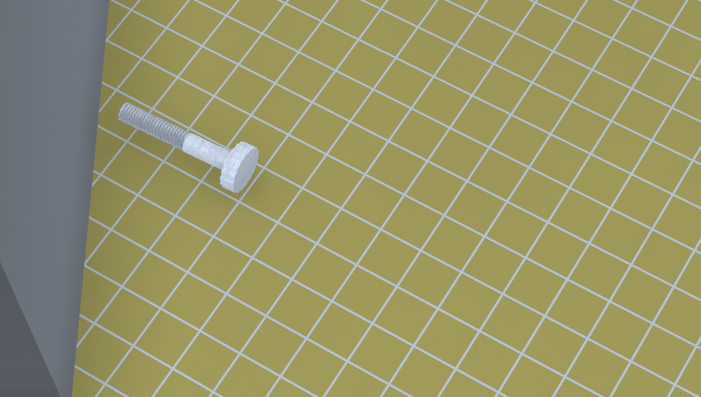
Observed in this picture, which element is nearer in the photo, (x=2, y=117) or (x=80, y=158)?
(x=2, y=117)

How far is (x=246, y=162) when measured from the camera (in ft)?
2.04

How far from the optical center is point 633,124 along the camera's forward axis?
0.64 meters

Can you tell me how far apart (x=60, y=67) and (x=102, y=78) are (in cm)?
8.5

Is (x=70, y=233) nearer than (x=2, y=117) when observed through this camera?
No

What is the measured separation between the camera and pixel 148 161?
63.8 centimetres

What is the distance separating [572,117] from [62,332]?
0.21 m

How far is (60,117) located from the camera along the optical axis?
1.878 ft

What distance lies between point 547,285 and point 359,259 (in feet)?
0.23

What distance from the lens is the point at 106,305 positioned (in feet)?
1.99

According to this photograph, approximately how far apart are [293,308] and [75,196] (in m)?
0.09

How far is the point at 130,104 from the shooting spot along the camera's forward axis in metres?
0.64

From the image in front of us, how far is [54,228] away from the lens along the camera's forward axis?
0.56 m

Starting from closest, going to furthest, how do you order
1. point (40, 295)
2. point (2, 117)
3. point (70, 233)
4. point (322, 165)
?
point (2, 117) → point (40, 295) → point (70, 233) → point (322, 165)

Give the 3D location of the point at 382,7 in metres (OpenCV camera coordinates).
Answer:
(0.013, -0.078, 0.672)

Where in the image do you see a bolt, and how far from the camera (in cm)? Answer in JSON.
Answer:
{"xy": [197, 146], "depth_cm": 62.5}

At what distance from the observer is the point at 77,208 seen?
0.60 m

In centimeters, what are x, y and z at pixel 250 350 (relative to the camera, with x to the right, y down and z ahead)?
(-3.6, 5.5, 59.8)
